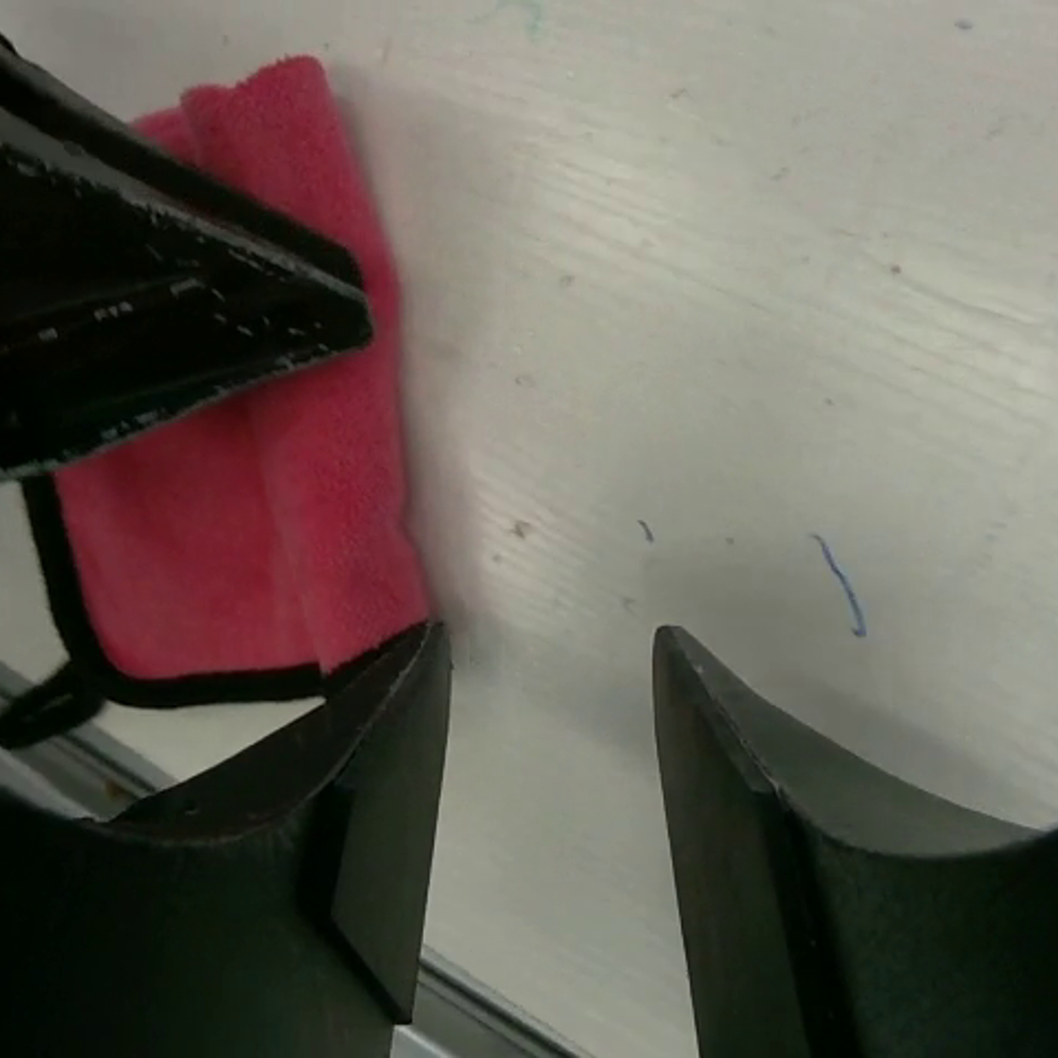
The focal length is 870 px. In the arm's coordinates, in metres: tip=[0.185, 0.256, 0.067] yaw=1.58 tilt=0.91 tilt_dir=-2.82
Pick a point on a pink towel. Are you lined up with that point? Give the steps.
Pink towel: pixel (234, 541)
Spot straight below the gripper: (640, 613)
Gap right in the picture ≈ -0.104 m
Gap up in the picture ≈ 0.016 m
Picture right, in the arm's axes = (cos(yaw), sin(yaw)) = (cos(1.58), sin(1.58)) = (-0.009, 1.000)
Picture up, in the arm's axes = (-sin(yaw), cos(yaw)) = (-1.000, -0.009)
Move = gap right × picture right + gap up × picture up = -0.104 × (-0.009, 1.000) + 0.016 × (-1.000, -0.009) = (-0.015, -0.104) m
New position = tip + move = (0.185, 0.256) + (-0.015, -0.104) = (0.170, 0.152) m
Length of the move = √((-0.015)² + (-0.104)²) = 0.105 m
Lined up (within 0.02 m)? 0.105 ≥ 0.02, so no
